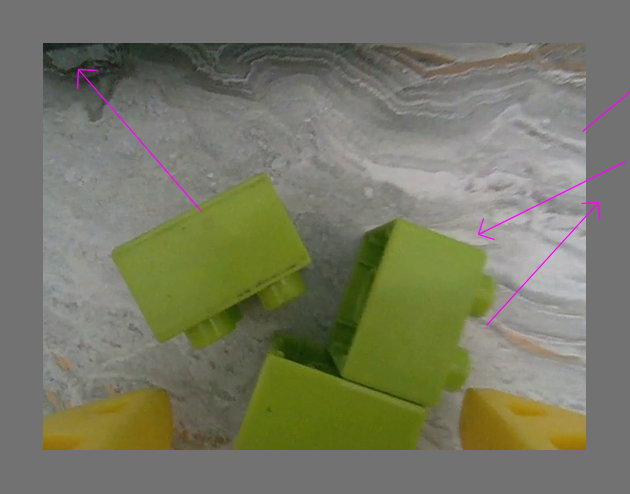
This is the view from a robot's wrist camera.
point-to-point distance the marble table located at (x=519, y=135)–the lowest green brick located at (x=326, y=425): 9.1 cm.
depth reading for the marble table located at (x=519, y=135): 11.5 cm.
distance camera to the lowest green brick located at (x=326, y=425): 7.6 cm.
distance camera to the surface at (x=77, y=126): 10.7 cm.
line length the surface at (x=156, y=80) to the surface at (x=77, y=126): 2.3 cm.
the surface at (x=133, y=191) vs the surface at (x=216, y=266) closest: The surface at (x=216, y=266).
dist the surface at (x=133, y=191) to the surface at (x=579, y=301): 12.1 cm.
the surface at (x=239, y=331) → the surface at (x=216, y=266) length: 3.5 cm.
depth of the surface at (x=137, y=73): 10.9 cm.
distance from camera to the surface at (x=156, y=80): 10.9 cm.
